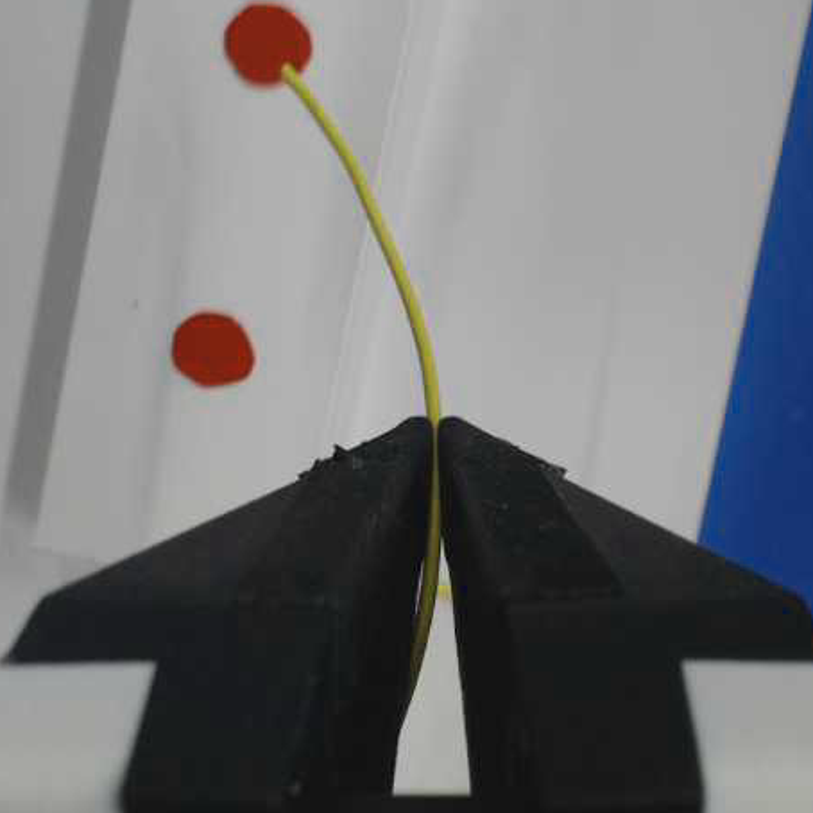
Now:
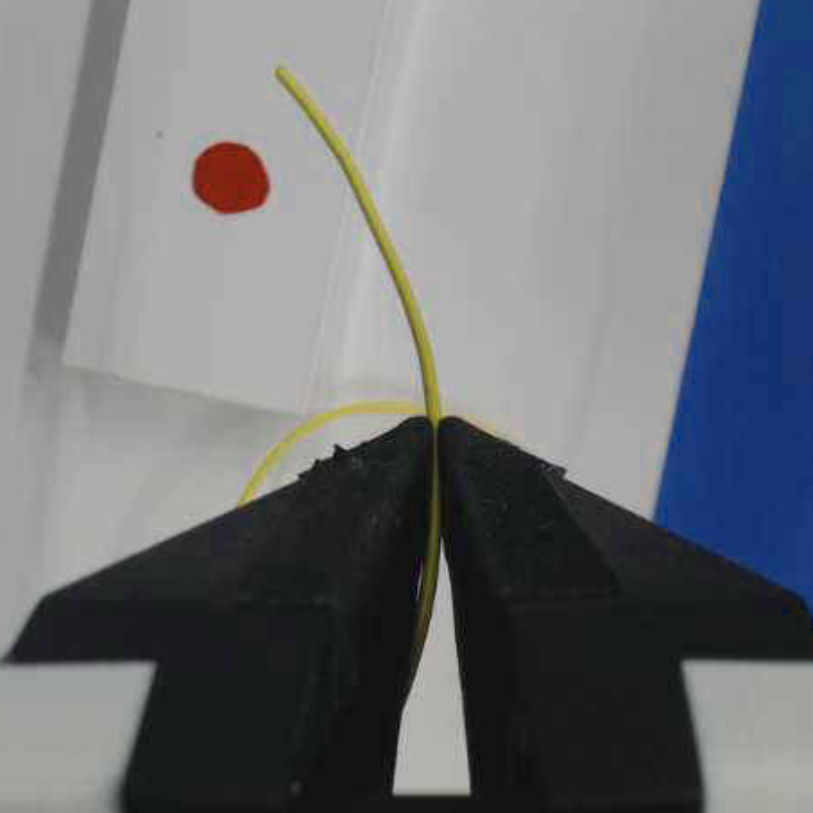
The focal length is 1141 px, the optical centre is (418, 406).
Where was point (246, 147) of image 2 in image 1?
[227, 317]
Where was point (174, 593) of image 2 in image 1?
on the gripper
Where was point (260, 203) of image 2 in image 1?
[246, 374]
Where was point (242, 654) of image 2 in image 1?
on the gripper
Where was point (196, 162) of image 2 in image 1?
[174, 334]
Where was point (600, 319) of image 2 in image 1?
[611, 480]
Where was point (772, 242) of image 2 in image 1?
[795, 391]
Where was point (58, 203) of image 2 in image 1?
[28, 367]
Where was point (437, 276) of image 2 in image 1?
hidden
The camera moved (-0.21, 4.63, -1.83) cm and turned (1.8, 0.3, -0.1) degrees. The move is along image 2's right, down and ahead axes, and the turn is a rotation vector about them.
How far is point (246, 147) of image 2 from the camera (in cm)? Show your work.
In image 1: (227, 317)
Lens distortion: small
With the camera's turn undone = (227, 317) rotated by (-1.8, -0.3, 0.1) degrees = (221, 353)
Shift in y = 353 − 147 = 206 px
Pixels from centre = 353 − 406 = -53 px
Depth = (focal length × move down − pixels from centre × move ahead) ÷ shift = (1141 × 4.63 − (-53) × (-1.83)) ÷ 206 = (5282.83 − 96.99) ÷ 206 = 5185.84 ÷ 206 = 25.2 cm
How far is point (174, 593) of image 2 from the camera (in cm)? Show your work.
In image 1: it moves with the camera, so can't triangulate
Depth by eye ≈ 7.9 cm
